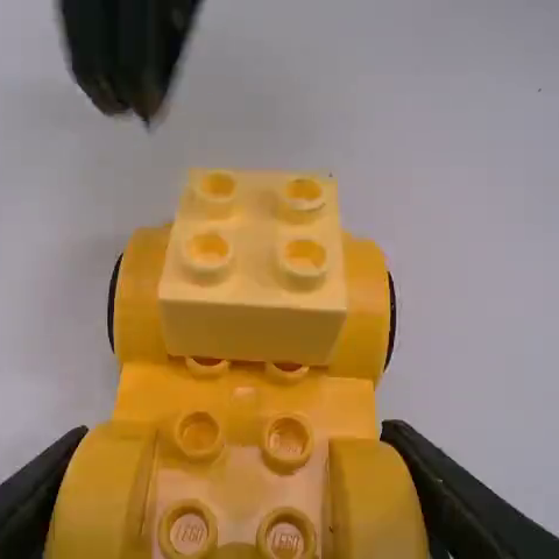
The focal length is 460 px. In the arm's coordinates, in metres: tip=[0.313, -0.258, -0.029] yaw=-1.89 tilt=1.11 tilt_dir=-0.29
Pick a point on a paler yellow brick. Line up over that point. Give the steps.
Paler yellow brick: pixel (252, 274)
Where the gripper would land: (238, 448)
Error right in the image ≈ 0.004 m
Error up in the image ≈ 0.019 m
Image right, in the arm's axes = (cos(yaw), sin(yaw)) = (cos(-1.89), sin(-1.89)) = (-0.314, -0.949)
Image up, in the arm's axes = (-sin(yaw), cos(yaw)) = (0.949, -0.314)
Move = error right * image right + error up * image up = 0.004 * (-0.314, -0.949) + 0.019 * (0.949, -0.314) = (0.017, -0.010) m
New position = tip + move = (0.313, -0.258) + (0.017, -0.010) = (0.330, -0.268) m
Length of the move = sqrt(0.017^2 + (-0.010)^2) = 0.01972 m
Lined up already (within 0.02 m)? 0.01972 < 0.02, so yes
